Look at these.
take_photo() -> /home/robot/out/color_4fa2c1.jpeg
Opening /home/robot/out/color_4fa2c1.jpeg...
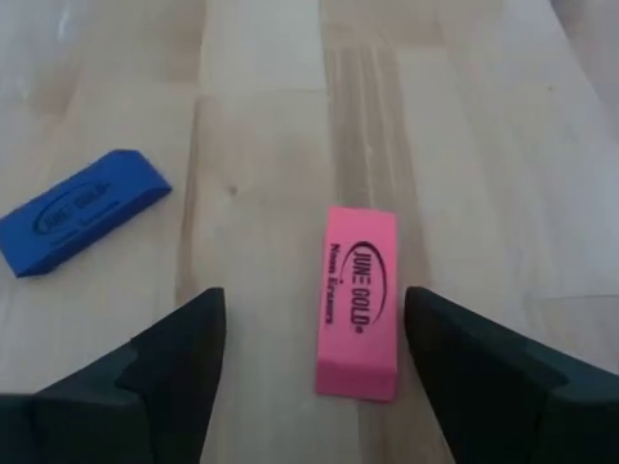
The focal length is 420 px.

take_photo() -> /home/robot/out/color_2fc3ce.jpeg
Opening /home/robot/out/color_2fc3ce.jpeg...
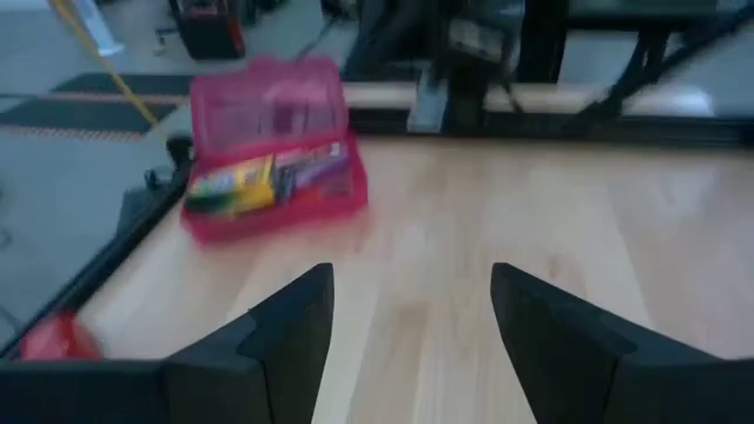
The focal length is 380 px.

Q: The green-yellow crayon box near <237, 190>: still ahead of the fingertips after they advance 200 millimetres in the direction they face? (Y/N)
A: Y
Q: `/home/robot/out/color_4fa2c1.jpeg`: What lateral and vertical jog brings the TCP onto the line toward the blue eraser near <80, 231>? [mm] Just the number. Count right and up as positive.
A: (-66, +16)
